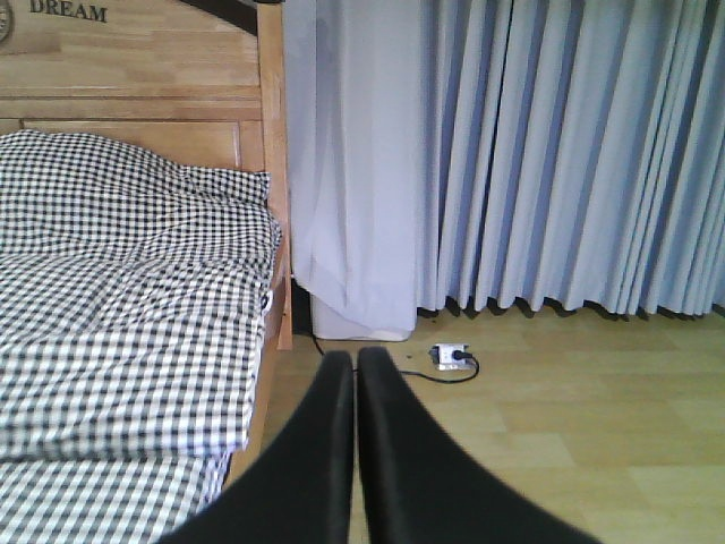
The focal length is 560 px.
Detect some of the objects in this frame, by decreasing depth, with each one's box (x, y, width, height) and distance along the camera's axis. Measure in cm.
white curtain: [287, 0, 438, 329], 180.9 cm
white power strip: [429, 343, 41, 28], 175.9 cm
wooden bed: [0, 0, 292, 482], 148.3 cm
black white checkered blanket: [0, 130, 280, 412], 102.0 cm

